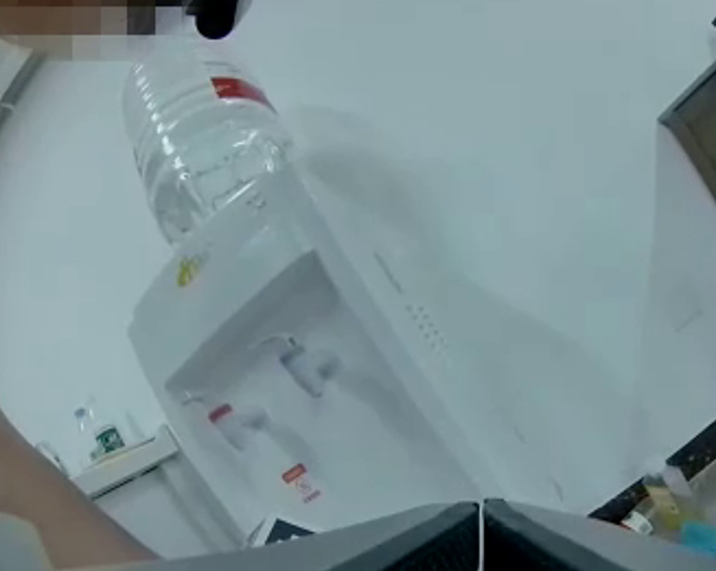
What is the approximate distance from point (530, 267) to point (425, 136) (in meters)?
0.337

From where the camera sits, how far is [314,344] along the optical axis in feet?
1.092

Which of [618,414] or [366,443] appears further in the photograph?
[618,414]

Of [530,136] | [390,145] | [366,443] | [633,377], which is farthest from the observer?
[390,145]

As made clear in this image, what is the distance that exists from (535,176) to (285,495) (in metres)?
0.654

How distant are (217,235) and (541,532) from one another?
0.366 meters

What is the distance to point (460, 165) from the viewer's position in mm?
616

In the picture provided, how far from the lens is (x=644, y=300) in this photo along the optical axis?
1.541ft

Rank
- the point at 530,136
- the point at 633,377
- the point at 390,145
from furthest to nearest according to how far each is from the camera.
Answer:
1. the point at 390,145
2. the point at 530,136
3. the point at 633,377

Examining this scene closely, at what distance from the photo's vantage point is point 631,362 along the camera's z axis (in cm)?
46.9

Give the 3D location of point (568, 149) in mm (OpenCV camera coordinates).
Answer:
(387, -285, 544)

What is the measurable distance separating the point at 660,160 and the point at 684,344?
0.393m

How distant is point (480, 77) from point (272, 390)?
68.6 cm

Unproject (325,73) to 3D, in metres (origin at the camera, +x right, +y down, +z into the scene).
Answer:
(-0.100, -0.479, 0.737)

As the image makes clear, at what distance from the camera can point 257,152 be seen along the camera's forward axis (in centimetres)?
45.6

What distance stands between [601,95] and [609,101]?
0.076ft

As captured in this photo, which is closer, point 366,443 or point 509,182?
point 366,443

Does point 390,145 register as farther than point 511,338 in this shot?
Yes

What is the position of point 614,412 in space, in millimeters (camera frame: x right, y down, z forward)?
(478, 243, 471)

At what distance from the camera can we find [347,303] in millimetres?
308

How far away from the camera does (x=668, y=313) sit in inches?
17.64

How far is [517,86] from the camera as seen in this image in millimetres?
586

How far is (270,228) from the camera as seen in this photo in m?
0.333
